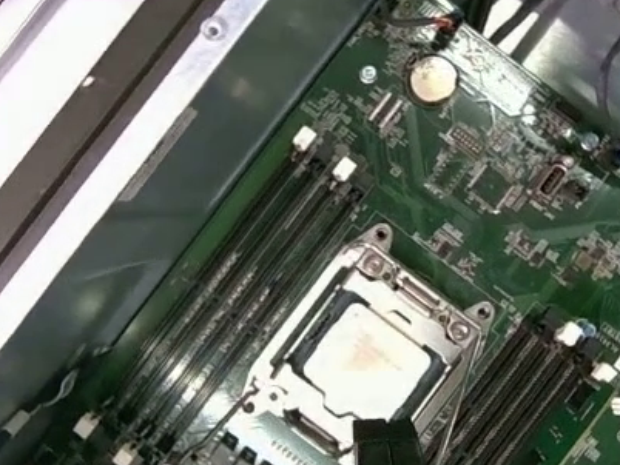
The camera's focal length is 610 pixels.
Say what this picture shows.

It shows the inside of a computer, with a green circuit board holding a processor in its socket and long dark memory slots on both sides.

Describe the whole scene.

A green circuit board sits at an angle inside a metal case, with a silvery processor in a metal frame near the middle. Long dark slots with white end clips run on either side of it, and a round silver battery and small components are spread over the upper part. A grey metal wall and bright strips run diagonally across the left, and a dark gripper tip pokes in at the bottom.

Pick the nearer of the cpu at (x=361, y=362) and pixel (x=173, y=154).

pixel (x=173, y=154)

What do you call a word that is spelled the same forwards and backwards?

It is called a palindrome.

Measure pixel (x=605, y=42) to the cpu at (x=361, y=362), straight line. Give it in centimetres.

approximately 18.3 cm

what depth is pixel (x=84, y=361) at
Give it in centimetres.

approximately 26.2 cm

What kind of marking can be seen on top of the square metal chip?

There is a faint, patchy brownish-orange smudge near its middle.

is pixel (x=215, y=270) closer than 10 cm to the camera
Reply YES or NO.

NO

